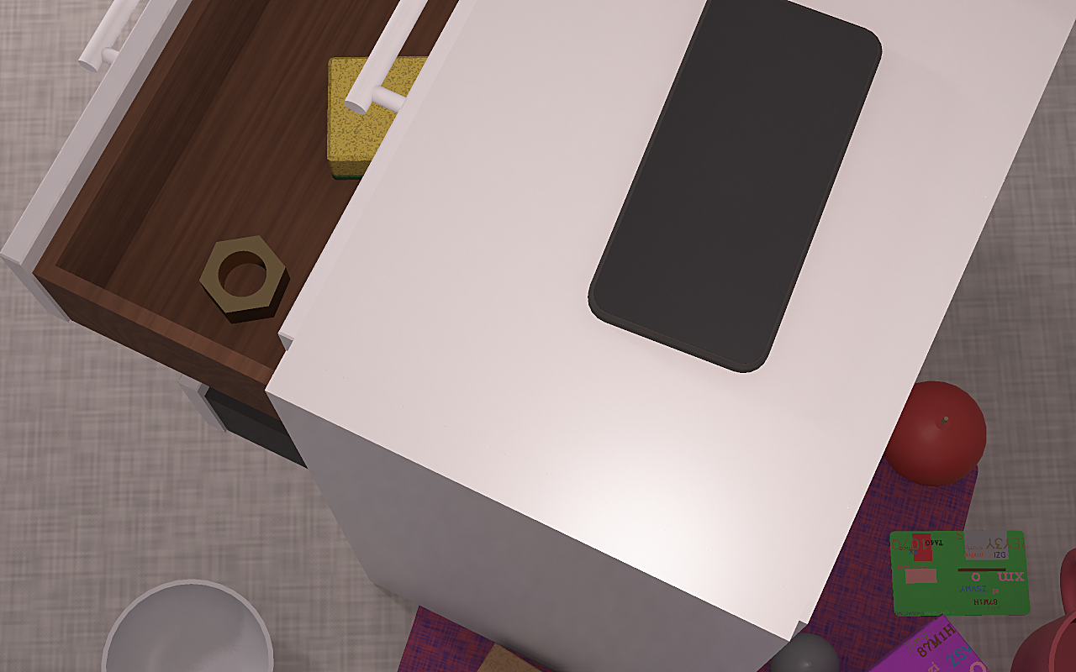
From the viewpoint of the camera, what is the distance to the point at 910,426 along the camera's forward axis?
1165 millimetres

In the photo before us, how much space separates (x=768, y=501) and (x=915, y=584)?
0.512 metres

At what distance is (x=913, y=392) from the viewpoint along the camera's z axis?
1177 mm

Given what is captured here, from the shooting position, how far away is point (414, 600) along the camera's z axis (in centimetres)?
117.5

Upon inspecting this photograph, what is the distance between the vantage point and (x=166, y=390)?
1.230 m

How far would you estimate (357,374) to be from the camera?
72.7cm

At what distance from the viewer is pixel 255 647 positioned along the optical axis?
46.10 inches

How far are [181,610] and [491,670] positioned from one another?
202mm

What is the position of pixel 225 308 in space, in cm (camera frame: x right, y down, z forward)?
(-15.8, -1.4, 95.6)

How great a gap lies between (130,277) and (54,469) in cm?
28.0

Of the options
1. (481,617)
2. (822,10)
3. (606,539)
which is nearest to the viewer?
(606,539)

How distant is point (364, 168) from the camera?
3.215ft

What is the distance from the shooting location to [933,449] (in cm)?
116.0

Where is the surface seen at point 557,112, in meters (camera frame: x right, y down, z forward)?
(0.008, -0.090, 0.758)

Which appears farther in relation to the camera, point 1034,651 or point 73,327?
point 73,327

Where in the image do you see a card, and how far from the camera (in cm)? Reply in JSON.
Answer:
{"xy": [959, 573], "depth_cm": 119.6}

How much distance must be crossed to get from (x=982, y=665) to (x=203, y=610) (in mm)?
478

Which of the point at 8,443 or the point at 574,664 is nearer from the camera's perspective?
the point at 574,664
